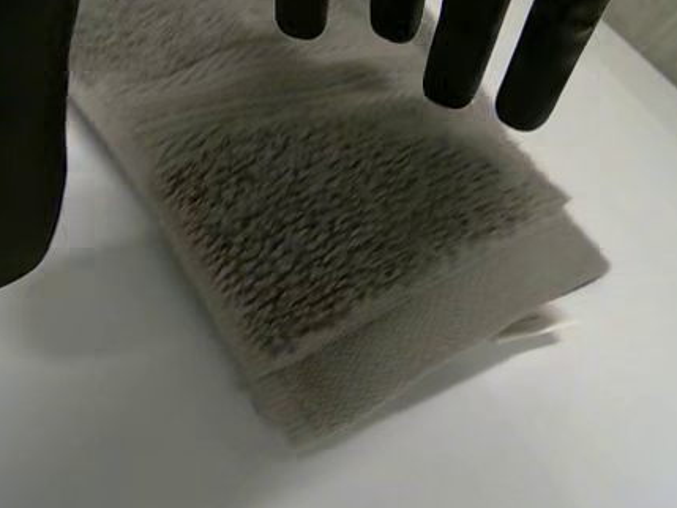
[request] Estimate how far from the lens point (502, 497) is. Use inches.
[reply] 6.8
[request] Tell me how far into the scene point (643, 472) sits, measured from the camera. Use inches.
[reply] 8.2
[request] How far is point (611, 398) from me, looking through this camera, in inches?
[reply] 8.7
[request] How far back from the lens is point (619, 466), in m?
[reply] 0.204
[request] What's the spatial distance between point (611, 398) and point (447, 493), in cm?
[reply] 8.6
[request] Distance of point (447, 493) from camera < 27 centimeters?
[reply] Yes
